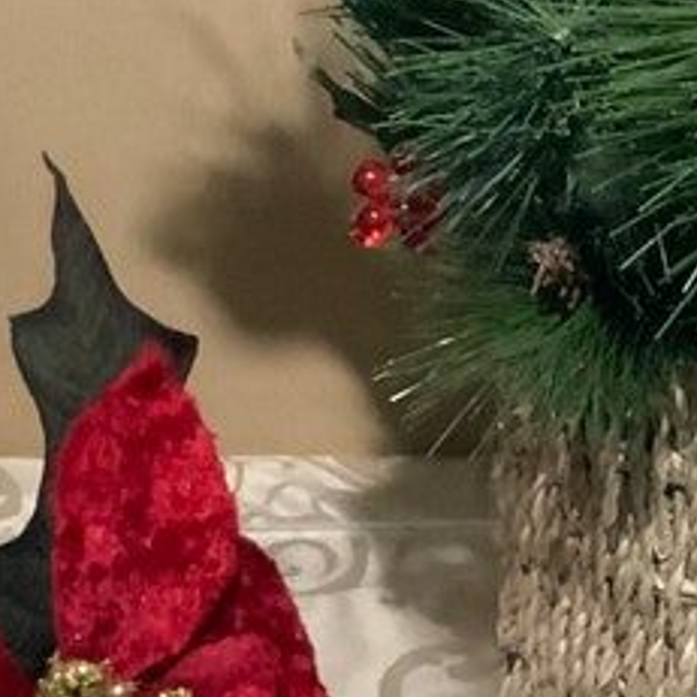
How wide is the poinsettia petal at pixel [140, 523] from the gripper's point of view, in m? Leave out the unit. 0.044
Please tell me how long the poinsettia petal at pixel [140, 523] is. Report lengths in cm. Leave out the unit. 7.9
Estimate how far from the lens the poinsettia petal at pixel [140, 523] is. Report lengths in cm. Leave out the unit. 82.6
